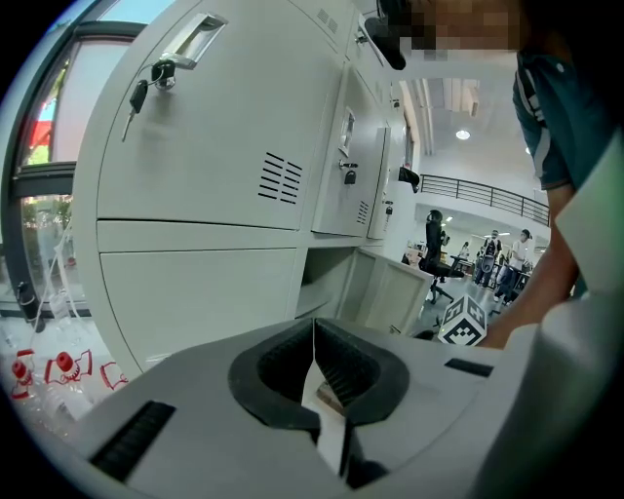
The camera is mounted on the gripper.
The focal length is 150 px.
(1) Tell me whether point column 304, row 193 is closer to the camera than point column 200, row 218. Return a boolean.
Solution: false
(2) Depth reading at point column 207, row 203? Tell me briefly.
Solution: 5.5 inches.
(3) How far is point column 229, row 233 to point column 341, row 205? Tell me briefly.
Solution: Approximately 9.4 inches.
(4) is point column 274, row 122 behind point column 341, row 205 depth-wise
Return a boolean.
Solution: false
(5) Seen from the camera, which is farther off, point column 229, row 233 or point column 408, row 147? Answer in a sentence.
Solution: Point column 408, row 147 lies farther out.
